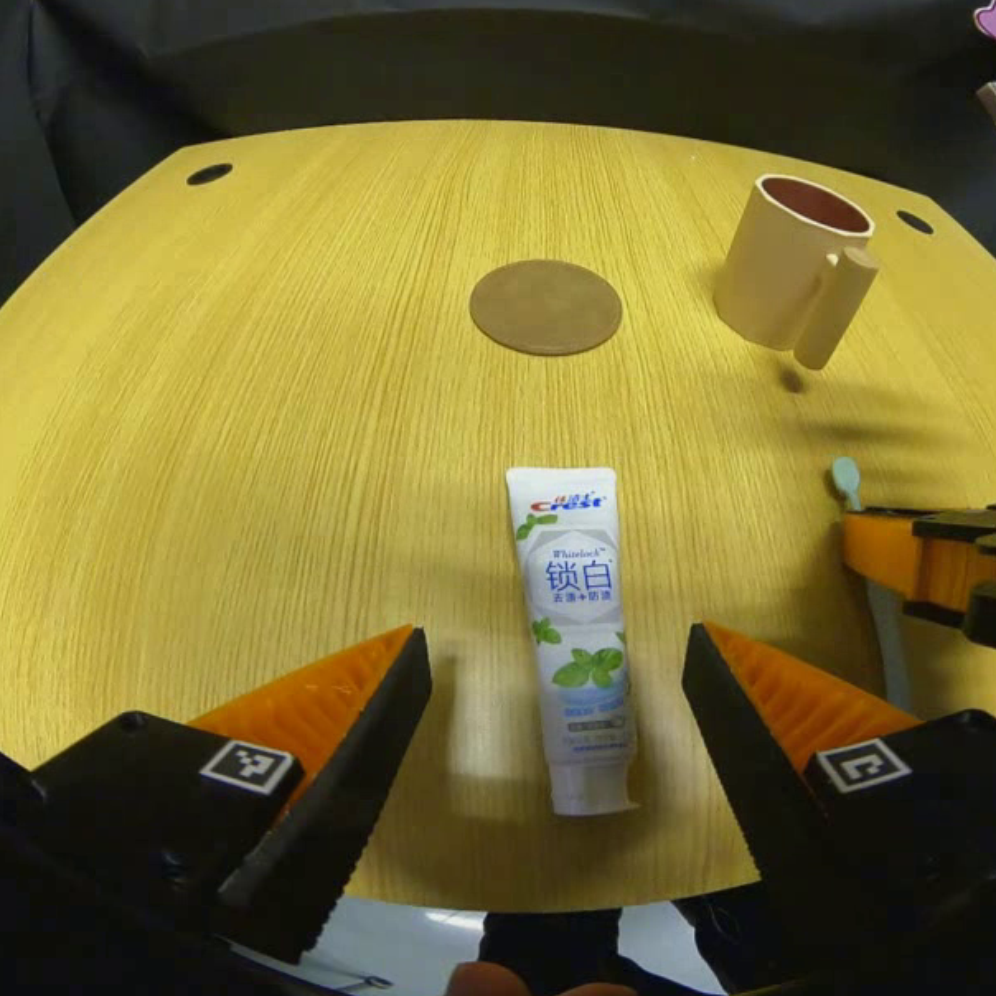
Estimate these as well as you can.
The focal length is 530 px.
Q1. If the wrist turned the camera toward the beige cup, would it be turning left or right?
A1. right

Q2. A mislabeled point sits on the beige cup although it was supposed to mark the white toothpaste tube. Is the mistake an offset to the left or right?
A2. right

